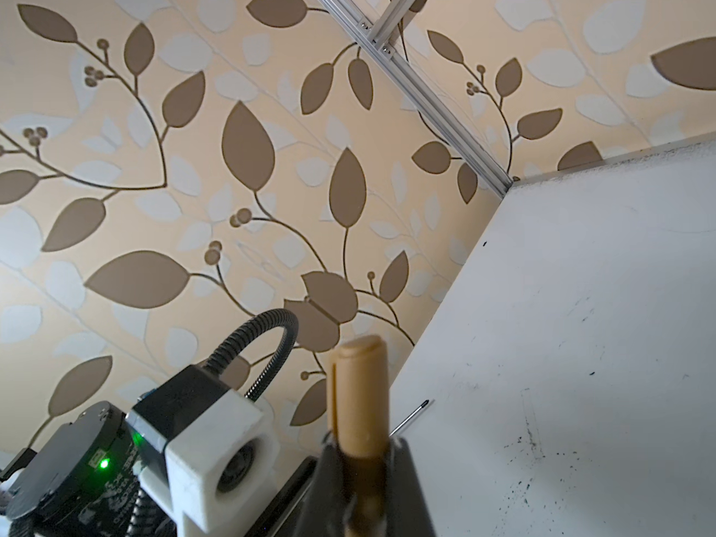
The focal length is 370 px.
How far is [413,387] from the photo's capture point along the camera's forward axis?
67.0 centimetres

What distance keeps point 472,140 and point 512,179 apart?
0.128m

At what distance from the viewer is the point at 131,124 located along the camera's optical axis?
0.634 metres

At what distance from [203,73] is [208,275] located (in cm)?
34.9

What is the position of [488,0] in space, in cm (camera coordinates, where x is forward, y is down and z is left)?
(54.6, -38.5, -20.0)

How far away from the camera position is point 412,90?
0.786 metres

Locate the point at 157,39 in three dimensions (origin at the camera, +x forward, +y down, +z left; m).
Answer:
(0.642, -0.381, 0.355)

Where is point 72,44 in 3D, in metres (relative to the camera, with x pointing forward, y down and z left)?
(0.601, -0.347, 0.471)

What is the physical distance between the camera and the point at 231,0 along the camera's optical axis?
68.0cm

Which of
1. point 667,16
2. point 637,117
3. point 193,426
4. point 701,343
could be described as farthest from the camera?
point 637,117

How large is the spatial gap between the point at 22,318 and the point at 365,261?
0.590 meters

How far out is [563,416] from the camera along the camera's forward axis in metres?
0.417

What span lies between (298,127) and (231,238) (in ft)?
0.804

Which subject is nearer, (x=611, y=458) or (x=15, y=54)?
(x=611, y=458)

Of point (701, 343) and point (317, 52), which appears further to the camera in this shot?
point (317, 52)

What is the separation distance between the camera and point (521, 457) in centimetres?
42.9

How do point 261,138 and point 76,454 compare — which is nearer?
point 76,454

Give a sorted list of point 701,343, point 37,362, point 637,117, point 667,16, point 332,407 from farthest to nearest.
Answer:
1. point 37,362
2. point 637,117
3. point 667,16
4. point 701,343
5. point 332,407

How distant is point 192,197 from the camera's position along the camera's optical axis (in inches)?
26.41

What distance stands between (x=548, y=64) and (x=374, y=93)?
0.343 m

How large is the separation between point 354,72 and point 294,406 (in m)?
0.656

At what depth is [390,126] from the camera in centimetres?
79.6

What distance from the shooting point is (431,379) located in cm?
64.1
